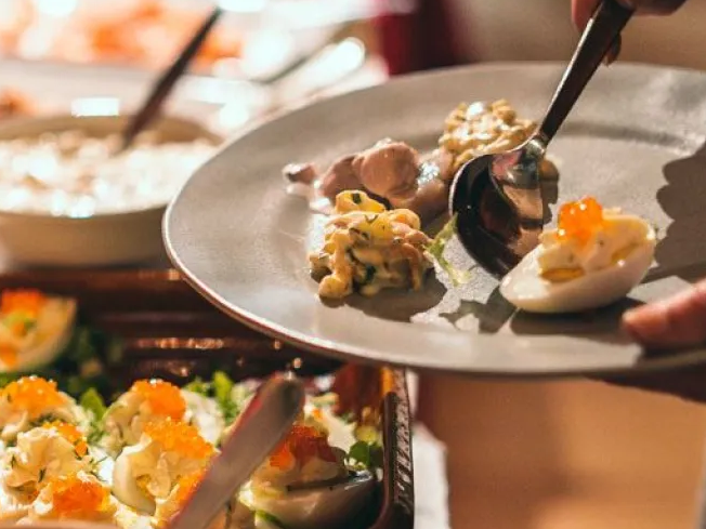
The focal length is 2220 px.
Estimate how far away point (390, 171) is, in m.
1.01
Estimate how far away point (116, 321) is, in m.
1.14
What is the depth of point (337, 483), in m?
0.95
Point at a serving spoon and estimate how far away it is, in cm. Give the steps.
Position in the image: (517, 172)
Opposite edges: (473, 259), (618, 3)
Apparent size = √((618 − 473)² + (259 − 3)²) = 294 px
Physical size ≈ 13.1 cm
Distance = focal length × physical size ÷ apparent size = 2220 × 13.1 ÷ 294 = 98.9 cm
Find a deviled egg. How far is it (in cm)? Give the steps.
Position in the image: (582, 261)
Opposite edges: (505, 296), (650, 225)
Apparent size = √((650 − 505)² + (296 − 225)²) = 161 px
Physical size ≈ 6.4 cm
Distance = focal length × physical size ÷ apparent size = 2220 × 6.4 ÷ 161 = 88.2 cm
